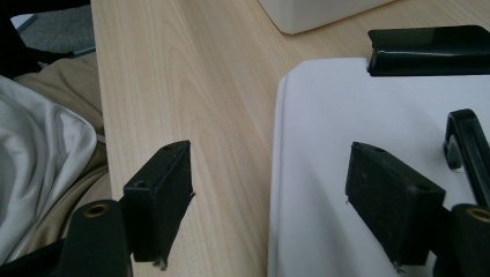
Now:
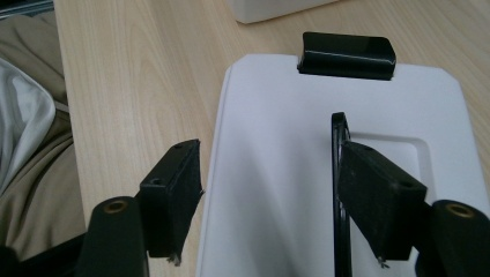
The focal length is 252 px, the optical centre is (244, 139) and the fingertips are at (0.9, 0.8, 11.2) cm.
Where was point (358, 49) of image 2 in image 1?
[441, 42]
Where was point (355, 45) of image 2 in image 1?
[437, 39]
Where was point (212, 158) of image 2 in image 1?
[275, 176]
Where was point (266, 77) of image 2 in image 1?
[330, 84]
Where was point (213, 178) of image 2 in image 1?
[279, 197]
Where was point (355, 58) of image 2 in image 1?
[441, 53]
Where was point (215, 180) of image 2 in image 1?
[282, 199]
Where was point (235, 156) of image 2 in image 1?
[299, 173]
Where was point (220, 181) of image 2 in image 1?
[287, 200]
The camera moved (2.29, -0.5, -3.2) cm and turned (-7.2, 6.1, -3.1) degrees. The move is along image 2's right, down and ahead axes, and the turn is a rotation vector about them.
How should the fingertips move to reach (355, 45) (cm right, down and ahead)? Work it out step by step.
Match in image 1: (437, 39)
Lens distortion: small
With the camera's turn undone = (437, 39) rotated by (7.2, -6.1, 3.1) degrees = (412, 19)
Parallax in x = 412 − 355 = 57 px
Pixels from centre = 412 − 244 = 168 px
Depth = (focal length × move right − pixels from centre × move ahead) ÷ parallax = (252 × 2.29 − 168 × (-3.2)) ÷ 57 = (577.08 − (-537.6)) ÷ 57 = 1114.68 ÷ 57 = 19.6 cm
Right of the camera = (x − centre x) × depth ÷ focal length = (355 − 244) × 19.6 ÷ 252 = 8.6 cm
Down from the camera = (y − centre y) × depth ÷ focal length = (45 − 139) × 19.6 ÷ 252 = -7.3 cm
From the fingertips = (right, down, depth) − fingertips = (8.6, -7.3, 19.6) − (0.9, 0.8, 11.2) = (7.7, -8.1, 8.4) cm
Between the fingers? no
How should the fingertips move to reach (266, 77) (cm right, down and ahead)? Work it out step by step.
Match in image 1: (330, 84)
Lens distortion: small
With the camera's turn undone = (330, 84) rotated by (7.2, -6.1, 3.1) degrees = (307, 56)
Parallax in x = 307 − 266 = 41 px
Pixels from centre = 307 − 244 = 63 px
Depth = (focal length × move right − pixels from centre × move ahead) ÷ parallax = (252 × 2.29 − 63 × (-3.2)) ÷ 41 = (577.08 − (-201.6)) ÷ 41 = 778.68 ÷ 41 = 19.0 cm
Right of the camera = (x − centre x) × depth ÷ focal length = (266 − 244) × 19.0 ÷ 252 = 1.7 cm
Down from the camera = (y − centre y) × depth ÷ focal length = (77 − 139) × 19.0 ÷ 252 = -4.7 cm
From the fingertips = (right, down, depth) − fingertips = (1.7, -4.7, 19.0) − (0.9, 0.8, 11.2) = (0.8, -5.5, 7.8) cm
Between the fingers? no
